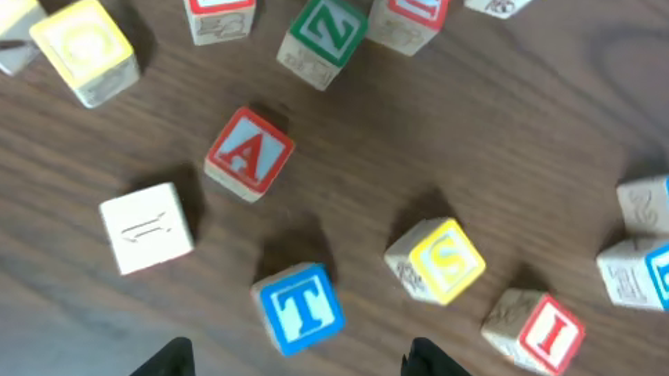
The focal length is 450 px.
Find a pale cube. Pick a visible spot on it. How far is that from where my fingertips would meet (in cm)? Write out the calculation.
Where the fingertips would meet: at (292, 365), depth ~ 9.5 cm
Pale cube: at (147, 228), depth ~ 17.9 cm
Forward = object depth - fingertip depth = 17.9 - 9.5 = 8.4 cm
Right of the fingertips ~ -5.9 cm
Down from the fingertips ~ -2.5 cm
Distance = sqrt(forward**2 + right**2 + down**2) = sqrt(8.4**2 + (-5.9)**2 + (-2.5)**2) = 10.6 cm
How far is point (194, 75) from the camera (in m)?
0.220
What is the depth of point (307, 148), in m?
0.230
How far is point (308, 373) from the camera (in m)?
0.219
